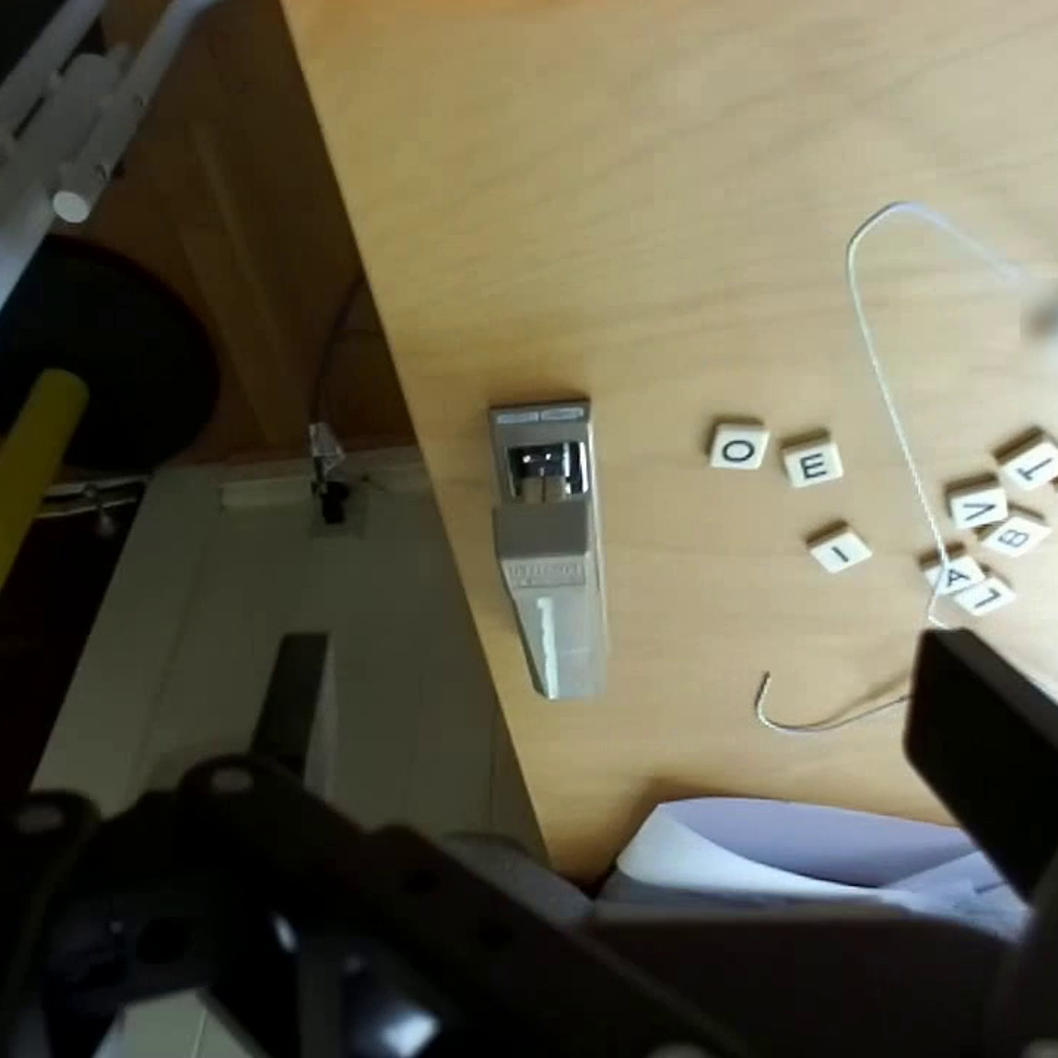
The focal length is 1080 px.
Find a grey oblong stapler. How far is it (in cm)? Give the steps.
Position in the image: (545, 519)
Endpoints: (497, 555), (599, 547)
Apparent size = √((599 - 497)² + (555 - 547)²) = 102 px
Actual size ≈ 3.6 cm
Distance = focal length × actual size / apparent size = 1080 × 3.6 / 102 = 38.1 cm
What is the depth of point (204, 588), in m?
1.421
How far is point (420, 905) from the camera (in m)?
0.088
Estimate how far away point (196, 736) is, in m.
1.276
